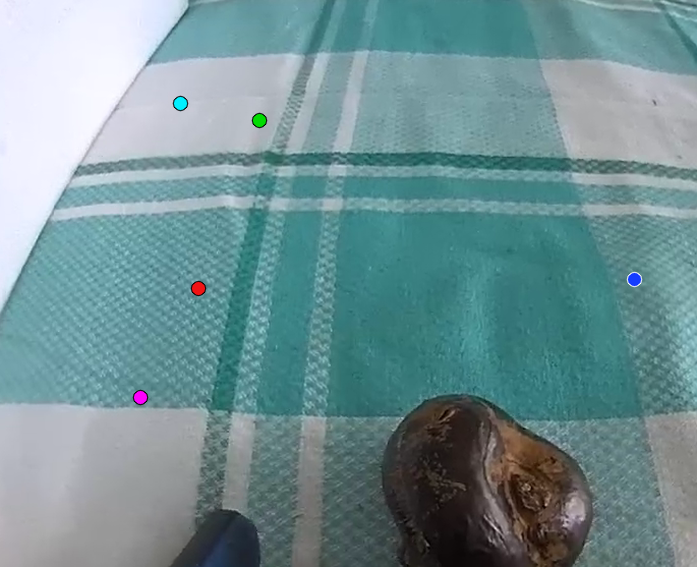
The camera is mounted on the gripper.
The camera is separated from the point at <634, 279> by 16.1 cm.
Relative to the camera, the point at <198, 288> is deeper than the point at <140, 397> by 2.3 cm.
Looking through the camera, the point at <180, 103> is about 24.4 cm away.
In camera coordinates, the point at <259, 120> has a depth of 22.9 cm.
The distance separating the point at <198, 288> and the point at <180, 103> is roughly 10.7 cm.
